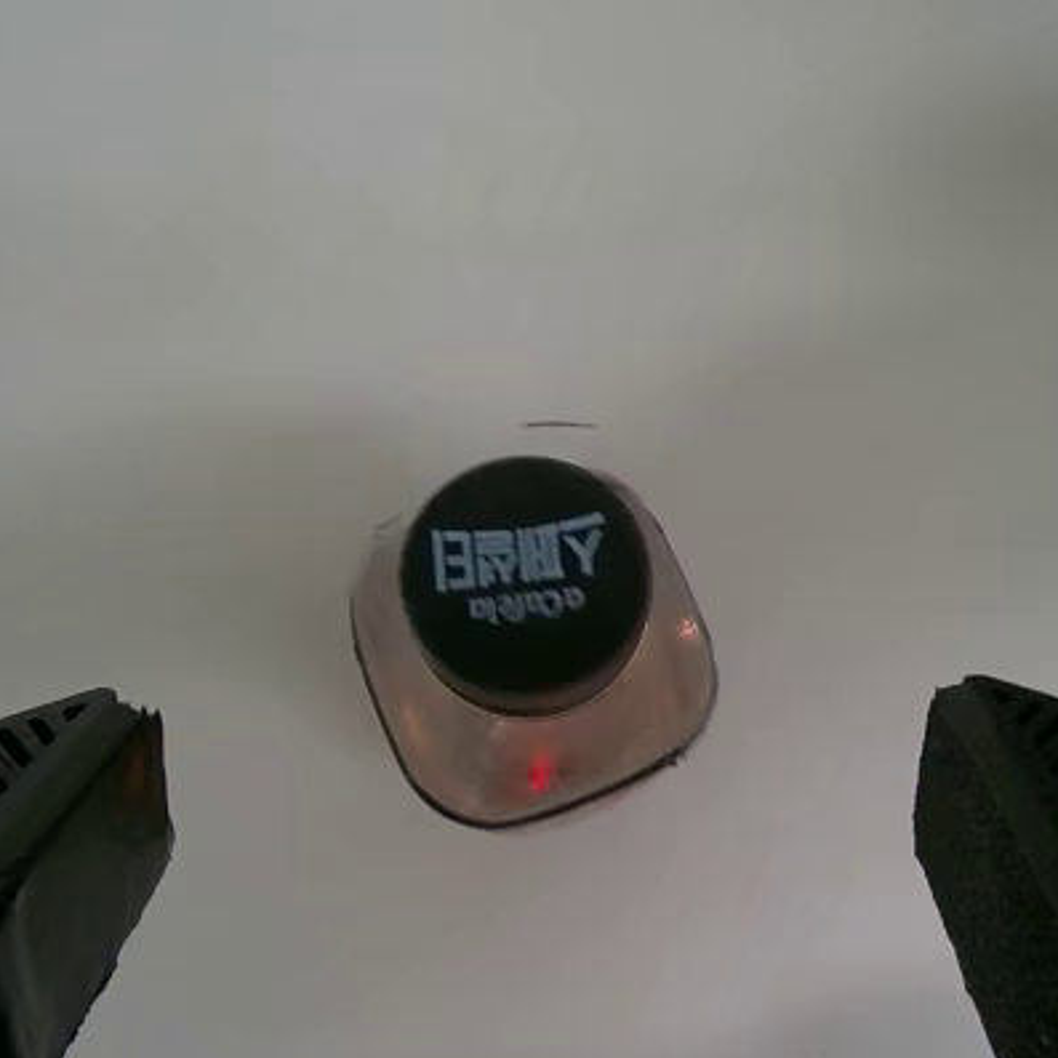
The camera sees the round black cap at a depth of 158 mm.
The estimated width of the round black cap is 36 mm.
